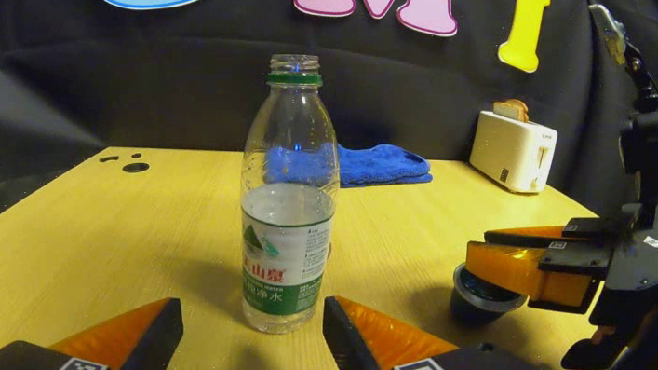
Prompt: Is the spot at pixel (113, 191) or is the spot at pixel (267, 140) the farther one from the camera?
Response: the spot at pixel (113, 191)

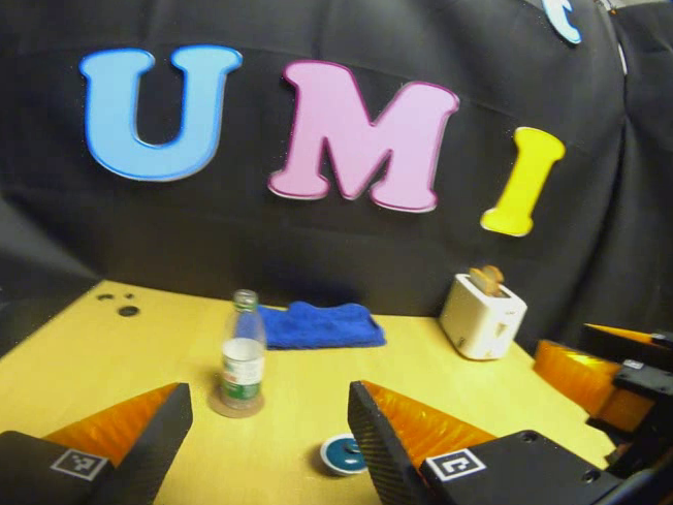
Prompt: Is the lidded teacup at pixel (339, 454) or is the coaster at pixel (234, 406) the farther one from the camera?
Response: the coaster

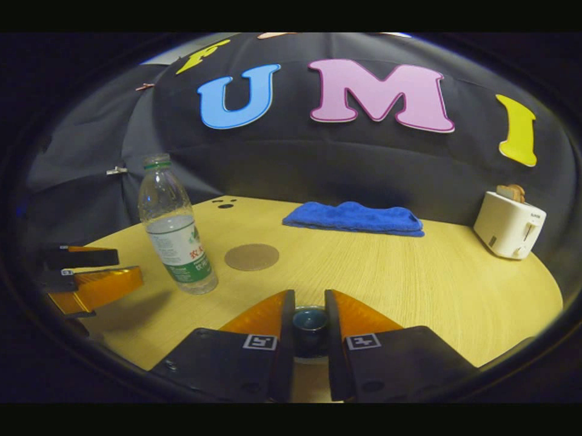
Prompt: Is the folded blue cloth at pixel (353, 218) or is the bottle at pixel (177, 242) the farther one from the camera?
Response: the folded blue cloth

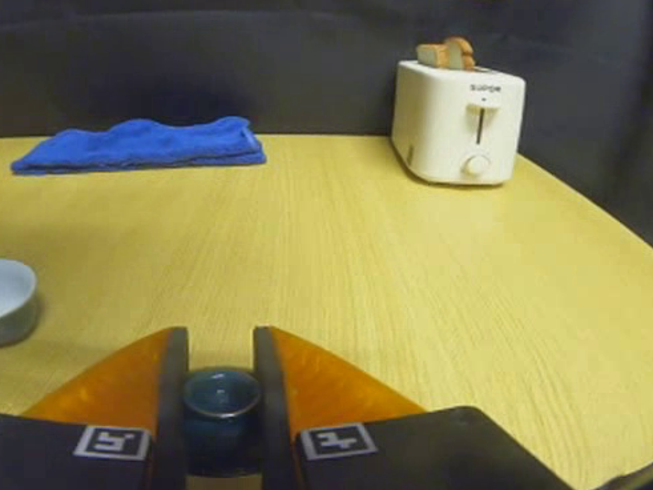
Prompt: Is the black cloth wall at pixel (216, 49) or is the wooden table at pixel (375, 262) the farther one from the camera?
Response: the black cloth wall

